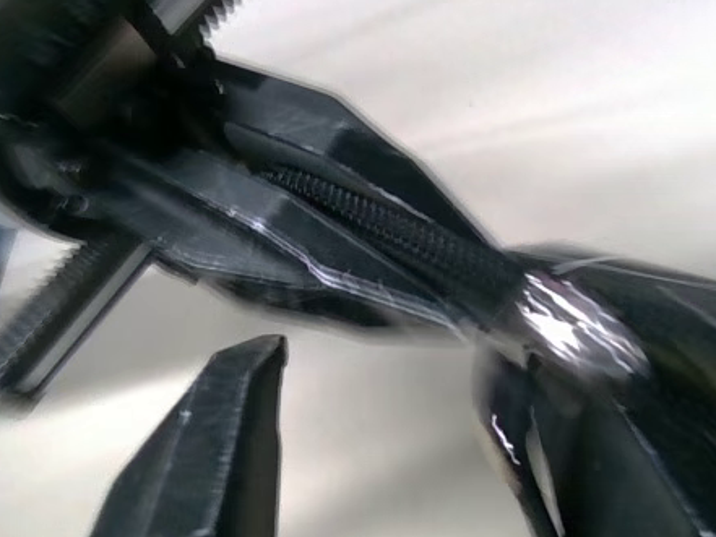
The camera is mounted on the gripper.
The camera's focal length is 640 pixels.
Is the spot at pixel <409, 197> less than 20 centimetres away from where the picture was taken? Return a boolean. True
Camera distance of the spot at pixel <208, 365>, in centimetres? Approximately 7.8 centimetres
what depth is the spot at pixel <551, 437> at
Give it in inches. Approximately 3.3 inches
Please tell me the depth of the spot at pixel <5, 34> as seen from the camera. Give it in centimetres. Approximately 9.9 centimetres
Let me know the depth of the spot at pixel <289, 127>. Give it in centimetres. Approximately 10.4 centimetres
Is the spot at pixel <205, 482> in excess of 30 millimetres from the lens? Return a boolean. True
